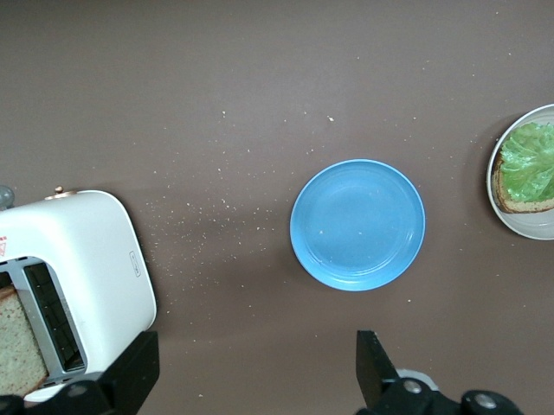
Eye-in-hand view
bread slice position in the image = [17, 341]
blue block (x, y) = Not visible
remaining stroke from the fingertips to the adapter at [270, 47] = Not in view
